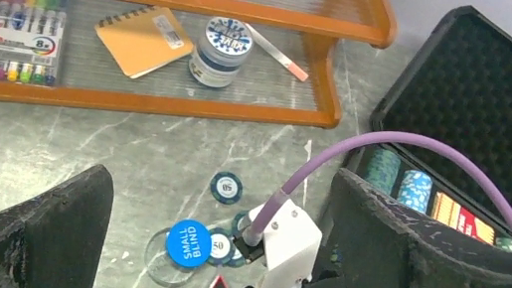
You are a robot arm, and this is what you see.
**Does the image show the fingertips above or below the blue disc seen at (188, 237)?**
Above.

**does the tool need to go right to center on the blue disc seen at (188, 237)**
Nope.

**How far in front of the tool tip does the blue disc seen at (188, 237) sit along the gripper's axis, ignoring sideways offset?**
11.4 cm.

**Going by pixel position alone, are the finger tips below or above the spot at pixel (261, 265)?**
Above.

